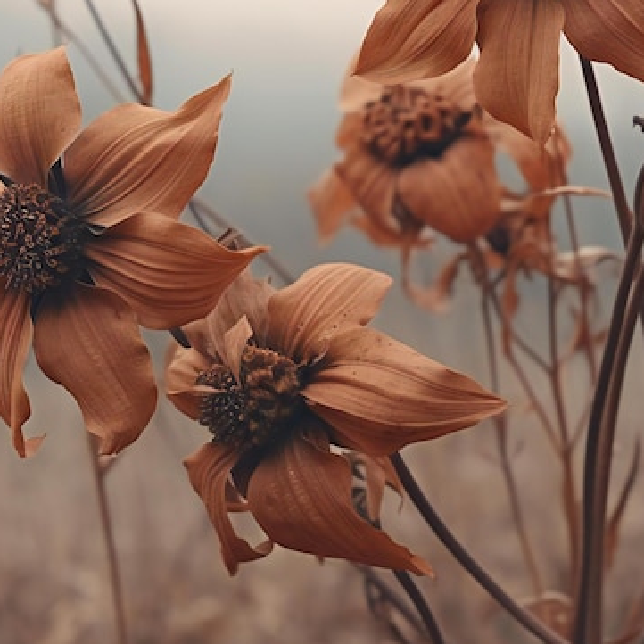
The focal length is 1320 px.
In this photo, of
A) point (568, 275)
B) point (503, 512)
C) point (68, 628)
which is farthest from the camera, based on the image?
point (503, 512)

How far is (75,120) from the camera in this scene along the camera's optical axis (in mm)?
377

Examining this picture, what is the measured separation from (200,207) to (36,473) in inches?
56.5

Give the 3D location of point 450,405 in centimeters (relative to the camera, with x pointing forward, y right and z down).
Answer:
(34, 3, 2)

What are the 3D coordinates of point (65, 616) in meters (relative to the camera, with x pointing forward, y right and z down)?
(1.36, -0.26, 0.30)

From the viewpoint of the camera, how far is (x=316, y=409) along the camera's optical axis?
0.36m

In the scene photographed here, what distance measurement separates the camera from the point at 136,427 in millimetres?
348

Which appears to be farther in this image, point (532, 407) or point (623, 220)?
point (532, 407)

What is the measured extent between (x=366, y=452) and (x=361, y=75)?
101mm

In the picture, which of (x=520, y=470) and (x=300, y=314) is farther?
(x=520, y=470)

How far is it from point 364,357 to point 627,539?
137 centimetres

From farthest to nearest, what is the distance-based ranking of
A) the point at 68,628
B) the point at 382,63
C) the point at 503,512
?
the point at 503,512 → the point at 68,628 → the point at 382,63

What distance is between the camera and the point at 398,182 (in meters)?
0.55

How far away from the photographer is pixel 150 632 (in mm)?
1383

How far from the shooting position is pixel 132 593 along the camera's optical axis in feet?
4.90

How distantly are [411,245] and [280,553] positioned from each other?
1.09 metres

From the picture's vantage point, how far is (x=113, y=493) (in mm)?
1915

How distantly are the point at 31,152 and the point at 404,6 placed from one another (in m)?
0.12

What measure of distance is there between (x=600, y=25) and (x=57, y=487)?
5.20 feet

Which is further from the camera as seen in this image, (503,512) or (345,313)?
(503,512)

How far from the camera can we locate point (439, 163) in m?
0.54

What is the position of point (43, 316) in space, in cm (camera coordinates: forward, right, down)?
(37, -8, 0)

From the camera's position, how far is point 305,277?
373 mm
